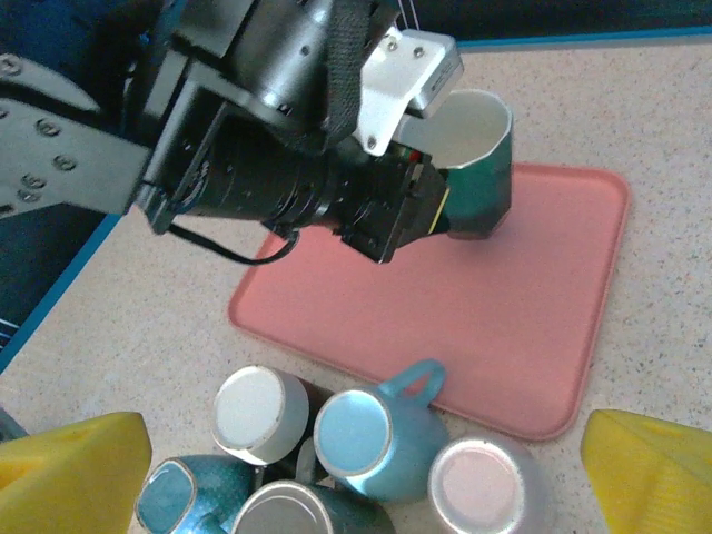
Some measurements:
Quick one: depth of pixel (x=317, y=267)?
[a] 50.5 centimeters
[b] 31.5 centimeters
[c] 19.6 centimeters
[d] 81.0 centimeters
[a]
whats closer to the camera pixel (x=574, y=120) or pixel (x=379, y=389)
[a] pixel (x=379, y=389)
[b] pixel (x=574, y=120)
[a]
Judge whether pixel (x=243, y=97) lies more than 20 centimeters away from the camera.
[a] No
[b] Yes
[a]
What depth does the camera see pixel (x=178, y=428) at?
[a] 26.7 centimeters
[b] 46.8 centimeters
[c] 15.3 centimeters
[b]
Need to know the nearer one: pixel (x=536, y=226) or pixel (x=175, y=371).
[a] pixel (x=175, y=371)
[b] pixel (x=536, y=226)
[b]
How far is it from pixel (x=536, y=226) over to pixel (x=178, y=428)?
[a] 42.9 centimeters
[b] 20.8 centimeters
[a]
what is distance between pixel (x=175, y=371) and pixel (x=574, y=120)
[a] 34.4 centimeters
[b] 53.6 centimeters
[b]
